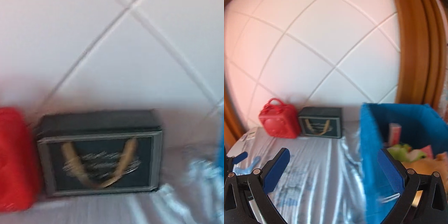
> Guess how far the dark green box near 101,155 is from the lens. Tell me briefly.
56.1 centimeters or so.
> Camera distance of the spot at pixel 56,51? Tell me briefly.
Estimated at 61.9 centimeters.
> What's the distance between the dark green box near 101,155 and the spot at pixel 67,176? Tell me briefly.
Best guess: 9.5 centimeters.
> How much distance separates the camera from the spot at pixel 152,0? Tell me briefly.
It's 63.8 centimeters away.
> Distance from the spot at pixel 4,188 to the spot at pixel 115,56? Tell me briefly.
41.8 centimeters or so.
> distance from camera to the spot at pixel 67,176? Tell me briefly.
Roughly 57.5 centimeters.
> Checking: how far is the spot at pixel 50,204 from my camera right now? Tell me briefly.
About 54.9 centimeters from the camera.
